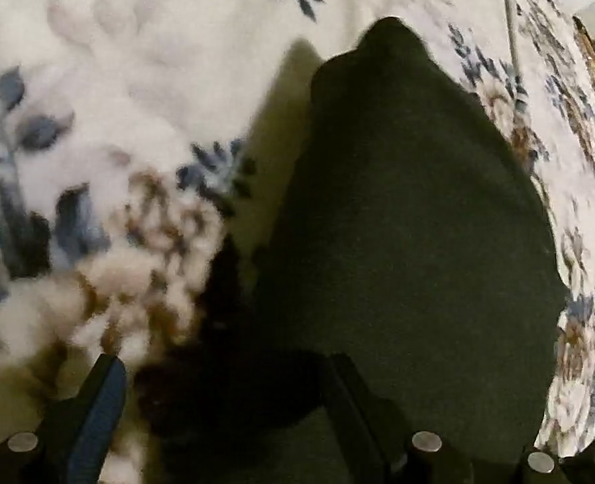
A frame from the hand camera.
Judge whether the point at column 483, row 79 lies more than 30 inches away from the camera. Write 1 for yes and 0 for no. 0
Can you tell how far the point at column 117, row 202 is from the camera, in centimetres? about 13.2 centimetres
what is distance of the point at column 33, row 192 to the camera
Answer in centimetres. about 11.4 centimetres
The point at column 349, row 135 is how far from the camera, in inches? about 6.3 inches
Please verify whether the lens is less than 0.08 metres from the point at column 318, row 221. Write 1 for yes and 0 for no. 0
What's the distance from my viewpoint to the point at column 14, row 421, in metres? about 0.099 metres
